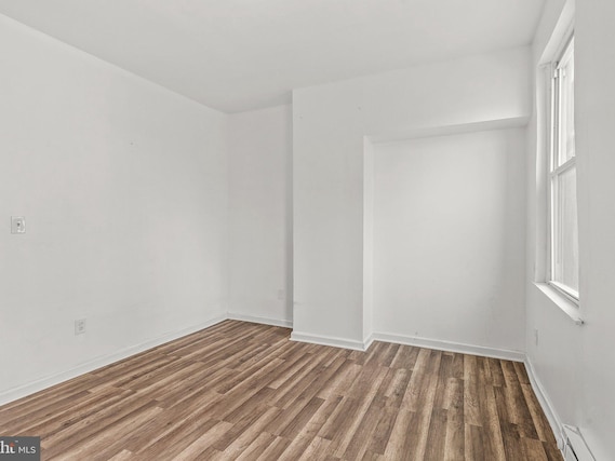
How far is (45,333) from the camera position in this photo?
2.64m

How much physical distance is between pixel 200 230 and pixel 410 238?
2.46 m

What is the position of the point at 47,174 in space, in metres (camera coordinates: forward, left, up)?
(2.67, 2.02, 0.44)

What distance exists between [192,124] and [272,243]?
1716mm

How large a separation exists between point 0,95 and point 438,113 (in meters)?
3.40

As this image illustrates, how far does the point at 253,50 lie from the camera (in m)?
2.93

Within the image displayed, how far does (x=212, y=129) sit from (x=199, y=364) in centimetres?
281

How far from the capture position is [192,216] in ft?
13.4

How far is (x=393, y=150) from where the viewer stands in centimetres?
359

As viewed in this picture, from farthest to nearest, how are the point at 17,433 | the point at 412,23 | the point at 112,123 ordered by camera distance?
the point at 112,123, the point at 412,23, the point at 17,433

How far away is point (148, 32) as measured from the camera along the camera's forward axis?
2651 mm

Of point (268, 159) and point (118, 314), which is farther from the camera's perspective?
point (268, 159)

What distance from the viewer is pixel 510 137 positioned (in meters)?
3.10

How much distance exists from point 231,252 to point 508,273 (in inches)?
127

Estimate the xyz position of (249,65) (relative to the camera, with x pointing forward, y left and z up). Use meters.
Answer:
(3.21, 0.55, 1.55)

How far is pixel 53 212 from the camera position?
2.71 m

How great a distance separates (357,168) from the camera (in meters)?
3.44

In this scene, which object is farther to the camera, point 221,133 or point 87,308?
point 221,133

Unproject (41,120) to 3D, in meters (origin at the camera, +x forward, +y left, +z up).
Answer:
(2.64, 2.03, 0.84)

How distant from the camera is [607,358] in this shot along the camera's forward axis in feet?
4.20

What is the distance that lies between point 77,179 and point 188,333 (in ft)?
6.62

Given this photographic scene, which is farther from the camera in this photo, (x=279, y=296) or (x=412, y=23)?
(x=279, y=296)

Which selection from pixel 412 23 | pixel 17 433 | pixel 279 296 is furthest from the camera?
pixel 279 296
